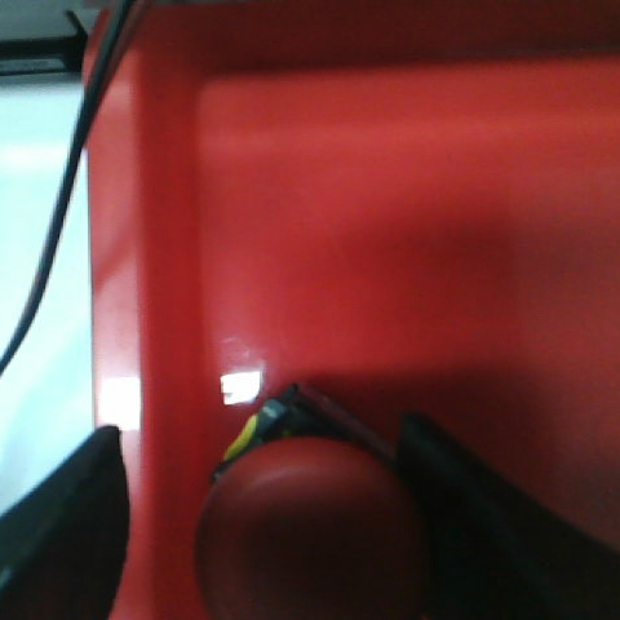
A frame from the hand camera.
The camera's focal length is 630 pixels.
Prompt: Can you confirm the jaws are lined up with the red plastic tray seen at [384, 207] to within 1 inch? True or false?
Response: False

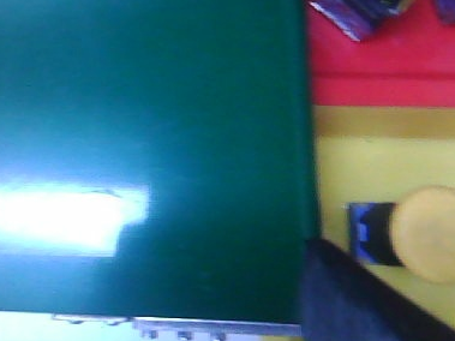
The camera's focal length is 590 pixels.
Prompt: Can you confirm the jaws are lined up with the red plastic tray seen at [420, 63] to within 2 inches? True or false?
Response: False

